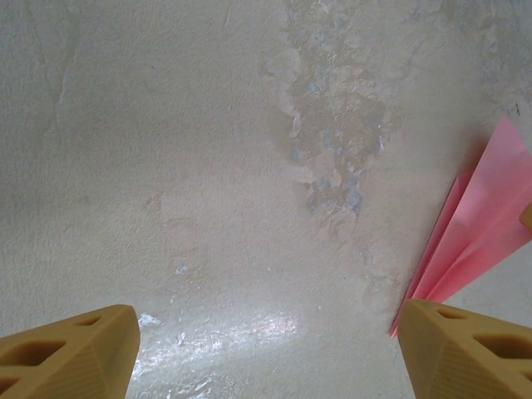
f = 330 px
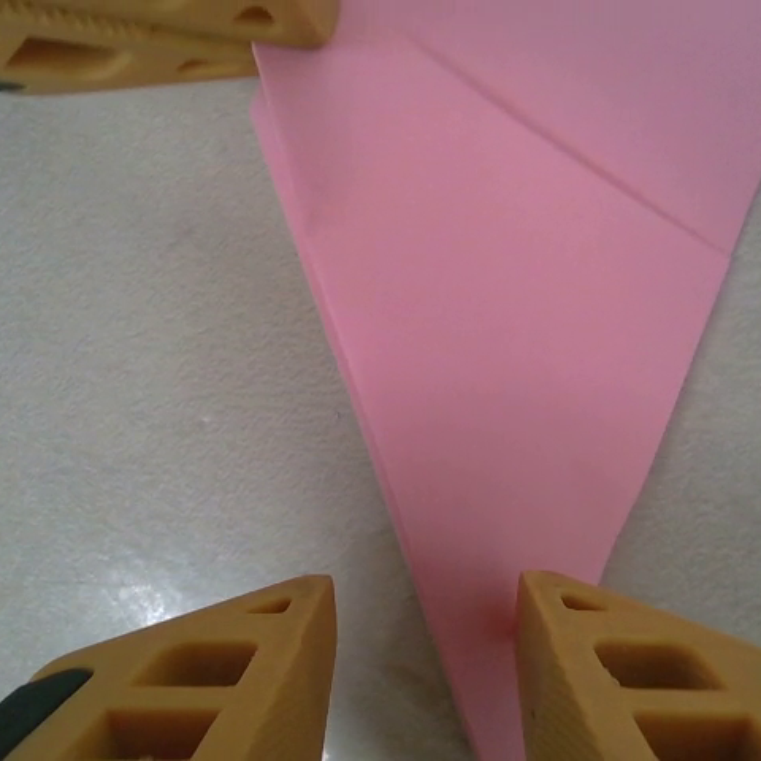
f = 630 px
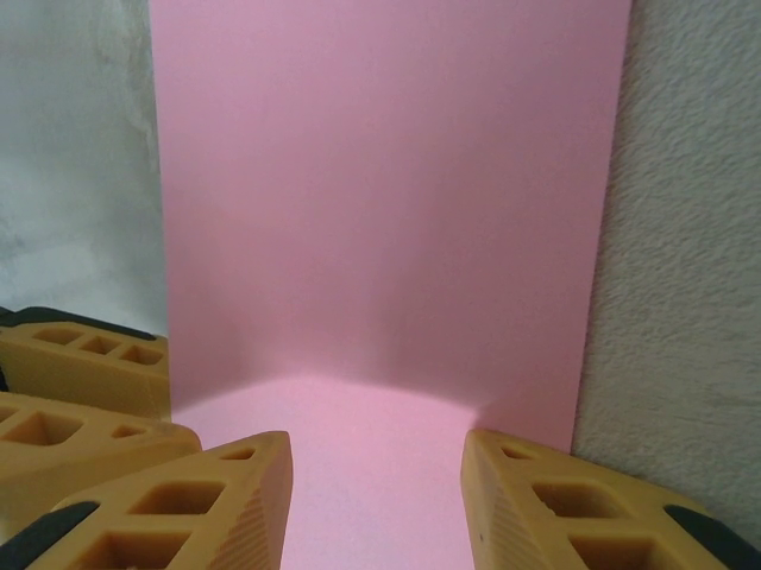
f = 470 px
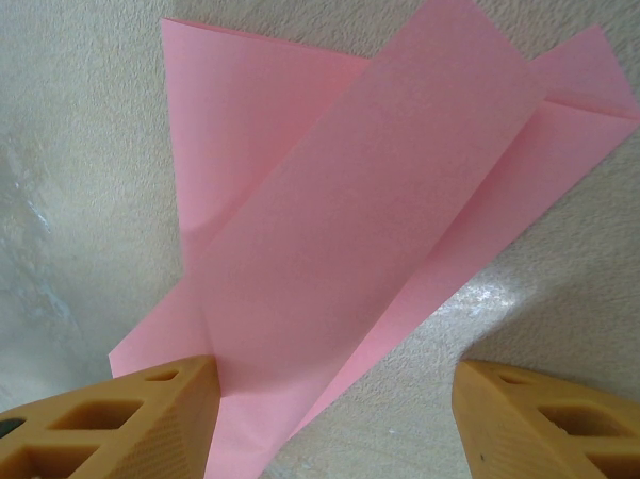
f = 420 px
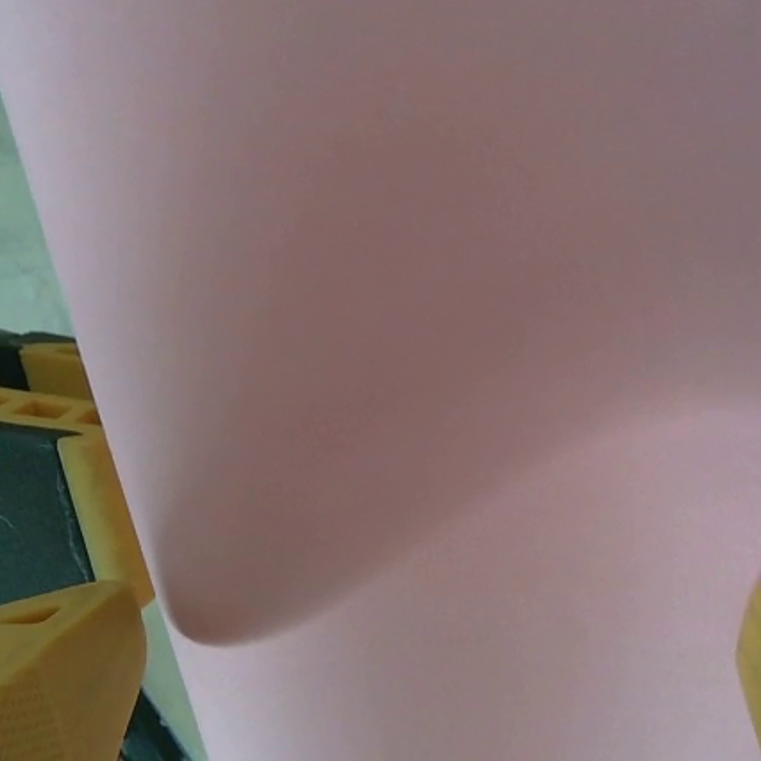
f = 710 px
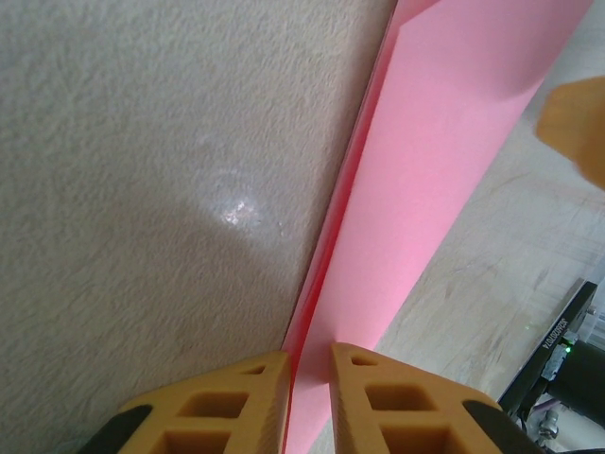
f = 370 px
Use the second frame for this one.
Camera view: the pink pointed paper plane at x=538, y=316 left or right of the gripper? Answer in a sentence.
To reach the pink pointed paper plane at x=538, y=316, the hand has to go right.
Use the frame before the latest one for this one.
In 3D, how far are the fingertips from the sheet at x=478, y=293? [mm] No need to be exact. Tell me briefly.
The sheet at x=478, y=293 sits 45 millimetres from the gripper's fingertips.
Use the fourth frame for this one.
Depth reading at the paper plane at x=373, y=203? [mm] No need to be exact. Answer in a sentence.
The distance from the camera to the paper plane at x=373, y=203 is 72 millimetres.
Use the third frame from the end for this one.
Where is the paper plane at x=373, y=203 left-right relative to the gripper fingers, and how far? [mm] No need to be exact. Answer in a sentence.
The sideways correction needed to align the end effector with the paper plane at x=373, y=203 is 5 millimetres to the right.
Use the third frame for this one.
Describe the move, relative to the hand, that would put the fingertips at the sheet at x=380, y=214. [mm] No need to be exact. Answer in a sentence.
The hand-frame displacement from the fingertips to the sheet at x=380, y=214 is 0 millimetres to the left, 45 millimetres up and 14 millimetres forward.
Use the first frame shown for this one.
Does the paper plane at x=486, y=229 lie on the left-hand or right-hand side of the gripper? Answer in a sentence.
With respect to the fingers, the paper plane at x=486, y=229 is located on the right.
